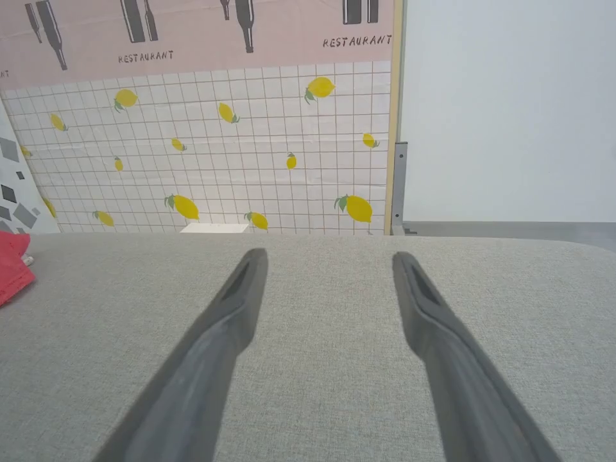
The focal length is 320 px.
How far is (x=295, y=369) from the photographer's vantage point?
0.867ft

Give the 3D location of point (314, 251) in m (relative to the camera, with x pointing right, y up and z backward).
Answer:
(0.010, -0.029, -0.442)

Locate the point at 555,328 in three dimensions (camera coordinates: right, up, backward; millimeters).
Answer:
(246, -97, -301)

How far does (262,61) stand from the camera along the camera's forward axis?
0.839 m

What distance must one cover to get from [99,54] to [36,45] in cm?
21.0

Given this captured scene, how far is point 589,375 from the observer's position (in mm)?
253

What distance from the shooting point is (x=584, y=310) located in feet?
1.059

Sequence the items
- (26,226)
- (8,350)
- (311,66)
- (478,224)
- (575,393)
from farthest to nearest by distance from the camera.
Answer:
(26,226) → (478,224) → (311,66) → (8,350) → (575,393)

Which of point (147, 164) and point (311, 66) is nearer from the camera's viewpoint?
point (311, 66)

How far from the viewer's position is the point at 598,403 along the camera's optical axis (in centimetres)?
23.1

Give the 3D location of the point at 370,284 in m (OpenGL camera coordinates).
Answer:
(0.073, -0.062, -0.361)

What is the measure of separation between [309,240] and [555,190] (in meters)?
0.995

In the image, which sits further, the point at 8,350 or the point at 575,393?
the point at 8,350

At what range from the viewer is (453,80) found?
36.46 inches

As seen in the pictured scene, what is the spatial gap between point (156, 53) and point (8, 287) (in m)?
0.750

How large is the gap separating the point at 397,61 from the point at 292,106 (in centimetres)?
29.6

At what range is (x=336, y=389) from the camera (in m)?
0.244

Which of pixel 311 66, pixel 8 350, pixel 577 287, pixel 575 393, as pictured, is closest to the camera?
pixel 575 393

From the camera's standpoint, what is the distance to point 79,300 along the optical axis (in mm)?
370

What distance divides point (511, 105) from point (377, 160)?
0.458 metres

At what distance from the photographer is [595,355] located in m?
0.272

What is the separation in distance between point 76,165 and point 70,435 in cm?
111.0

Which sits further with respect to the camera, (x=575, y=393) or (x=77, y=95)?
(x=77, y=95)
